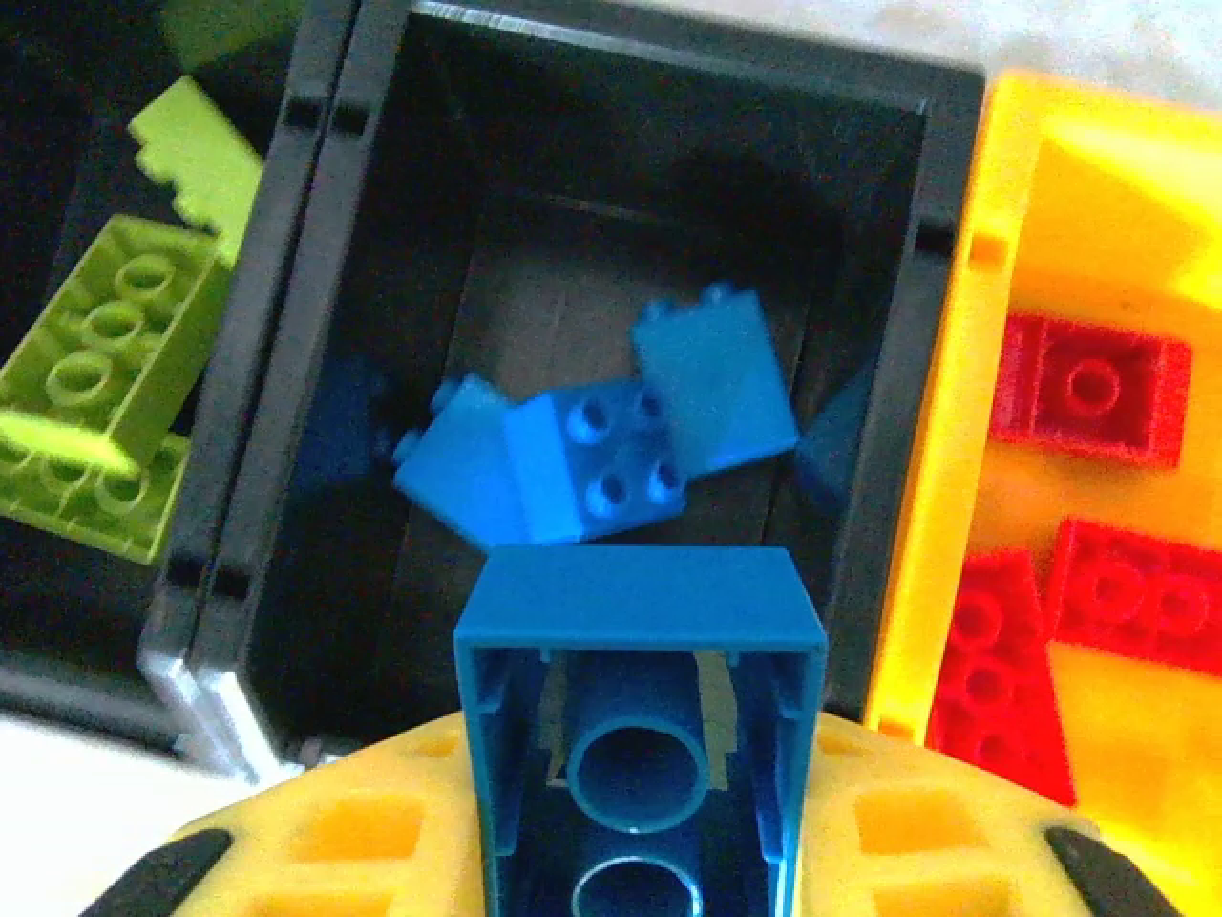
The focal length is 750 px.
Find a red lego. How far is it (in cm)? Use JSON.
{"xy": [1089, 390], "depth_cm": 19.1}
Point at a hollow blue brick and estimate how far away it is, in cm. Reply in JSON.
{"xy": [707, 358], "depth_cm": 18.1}
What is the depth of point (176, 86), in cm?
18.9
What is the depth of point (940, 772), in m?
0.073
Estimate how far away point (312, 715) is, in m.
0.172
